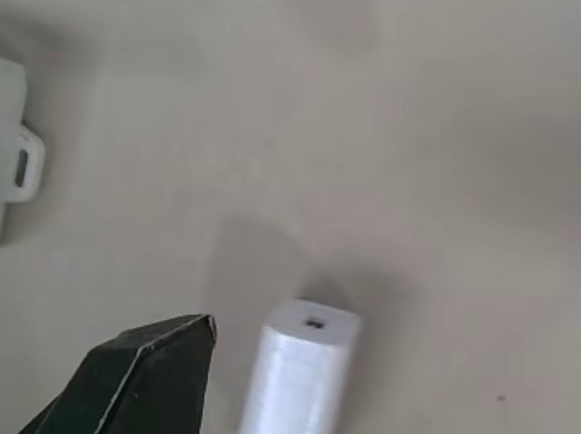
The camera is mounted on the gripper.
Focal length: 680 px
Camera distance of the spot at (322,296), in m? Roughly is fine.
0.20 metres
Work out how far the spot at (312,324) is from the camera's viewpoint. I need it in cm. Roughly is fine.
18 centimetres
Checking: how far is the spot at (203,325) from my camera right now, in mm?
102 millimetres
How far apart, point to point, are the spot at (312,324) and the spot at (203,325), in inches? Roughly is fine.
3 inches
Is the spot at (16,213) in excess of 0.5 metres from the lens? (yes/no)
no
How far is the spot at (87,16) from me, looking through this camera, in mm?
200 millimetres
